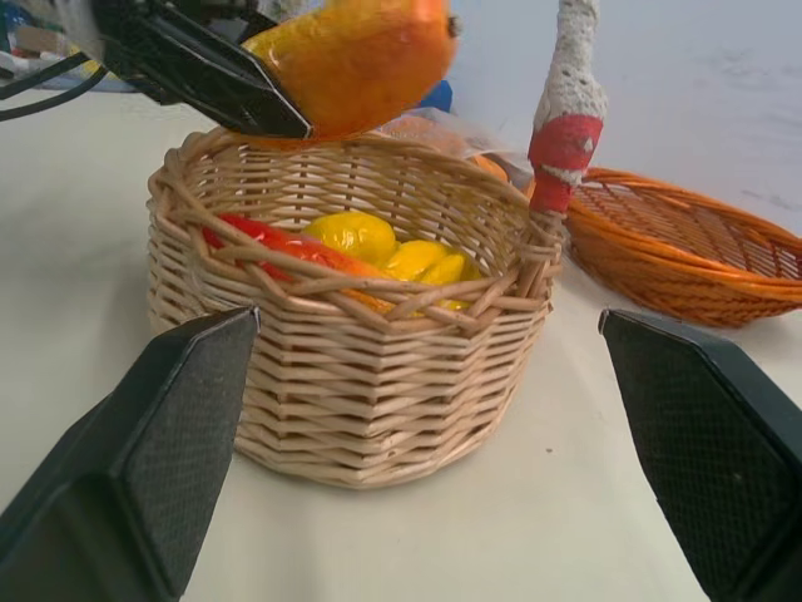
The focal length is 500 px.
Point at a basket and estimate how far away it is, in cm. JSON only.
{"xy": [364, 398], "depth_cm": 18.9}
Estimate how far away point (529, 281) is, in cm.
19.3
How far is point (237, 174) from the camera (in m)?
0.29
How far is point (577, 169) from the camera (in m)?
0.18
